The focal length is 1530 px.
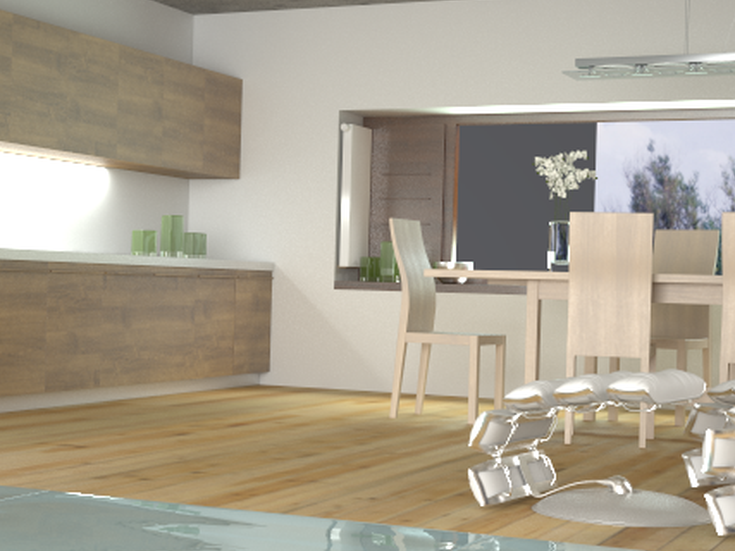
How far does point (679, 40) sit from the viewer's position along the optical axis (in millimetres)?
8988

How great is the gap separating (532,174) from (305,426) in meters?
3.20

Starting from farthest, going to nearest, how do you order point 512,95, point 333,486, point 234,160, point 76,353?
point 234,160 → point 512,95 → point 76,353 → point 333,486

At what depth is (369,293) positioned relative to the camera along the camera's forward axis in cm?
969

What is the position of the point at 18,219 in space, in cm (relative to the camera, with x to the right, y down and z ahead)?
(-194, -31, 840)

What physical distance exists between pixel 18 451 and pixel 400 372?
8.27ft

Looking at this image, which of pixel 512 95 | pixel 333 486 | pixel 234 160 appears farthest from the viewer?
pixel 234 160

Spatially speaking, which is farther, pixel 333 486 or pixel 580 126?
pixel 580 126

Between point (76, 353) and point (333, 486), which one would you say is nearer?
point (333, 486)

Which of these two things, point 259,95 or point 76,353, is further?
point 259,95

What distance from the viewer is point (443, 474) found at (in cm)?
550

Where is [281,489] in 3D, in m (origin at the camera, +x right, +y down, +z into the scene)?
(-0.28, 0.70, 4.94)

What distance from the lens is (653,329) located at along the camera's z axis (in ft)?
27.4

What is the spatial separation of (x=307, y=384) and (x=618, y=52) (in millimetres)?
2845

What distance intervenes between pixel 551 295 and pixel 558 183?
675 mm

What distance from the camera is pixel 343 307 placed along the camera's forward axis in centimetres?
976

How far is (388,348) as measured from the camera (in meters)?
9.64

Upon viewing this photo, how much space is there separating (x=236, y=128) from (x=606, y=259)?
12.7ft

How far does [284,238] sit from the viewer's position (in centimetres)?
993

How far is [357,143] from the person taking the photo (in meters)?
9.87

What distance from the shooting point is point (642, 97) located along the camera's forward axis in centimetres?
906

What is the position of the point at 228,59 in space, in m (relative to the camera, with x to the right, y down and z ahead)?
(-0.93, -1.43, 10.11)

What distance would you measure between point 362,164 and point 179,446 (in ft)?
13.7
